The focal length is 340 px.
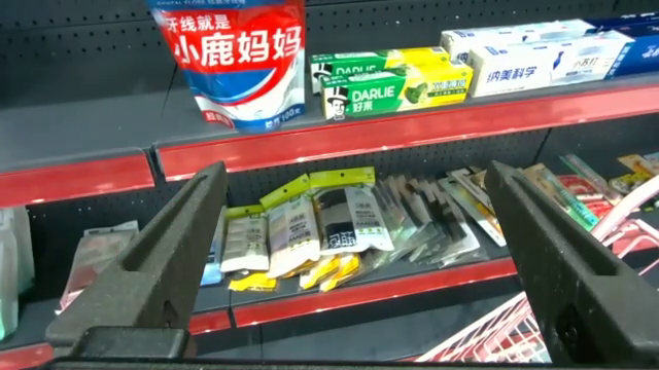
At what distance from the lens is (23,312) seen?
68.0 centimetres

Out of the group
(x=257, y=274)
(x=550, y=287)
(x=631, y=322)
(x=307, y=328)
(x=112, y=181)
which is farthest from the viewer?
(x=307, y=328)

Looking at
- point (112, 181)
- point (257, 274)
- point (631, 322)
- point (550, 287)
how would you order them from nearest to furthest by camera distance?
1. point (631, 322)
2. point (550, 287)
3. point (112, 181)
4. point (257, 274)

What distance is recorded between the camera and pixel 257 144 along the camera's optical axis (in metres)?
0.397

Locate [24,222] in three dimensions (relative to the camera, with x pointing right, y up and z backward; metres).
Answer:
(-0.595, -0.078, -0.663)

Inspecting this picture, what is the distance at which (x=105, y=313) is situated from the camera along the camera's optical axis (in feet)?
0.219

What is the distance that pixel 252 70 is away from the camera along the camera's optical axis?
1.151 ft

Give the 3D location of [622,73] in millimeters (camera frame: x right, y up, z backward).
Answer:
(424, 158, -492)

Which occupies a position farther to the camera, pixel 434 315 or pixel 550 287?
pixel 434 315

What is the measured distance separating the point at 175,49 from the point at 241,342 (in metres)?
0.739

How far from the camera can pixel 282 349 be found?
37.59 inches

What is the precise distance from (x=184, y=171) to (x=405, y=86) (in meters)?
0.273

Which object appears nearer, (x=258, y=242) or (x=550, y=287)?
(x=550, y=287)

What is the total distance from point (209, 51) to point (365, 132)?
191 millimetres

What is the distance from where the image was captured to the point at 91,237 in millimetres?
757

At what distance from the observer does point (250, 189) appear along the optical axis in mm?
825

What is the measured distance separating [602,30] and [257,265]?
69.2cm

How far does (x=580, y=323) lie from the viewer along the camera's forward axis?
0.251ft

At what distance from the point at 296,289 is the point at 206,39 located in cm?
51.1

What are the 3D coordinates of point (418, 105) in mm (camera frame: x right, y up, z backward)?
(110, 95, -420)

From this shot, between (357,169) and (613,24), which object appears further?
(357,169)

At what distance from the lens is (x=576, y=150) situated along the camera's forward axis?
1.022 m

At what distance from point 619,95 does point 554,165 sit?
1.925 feet
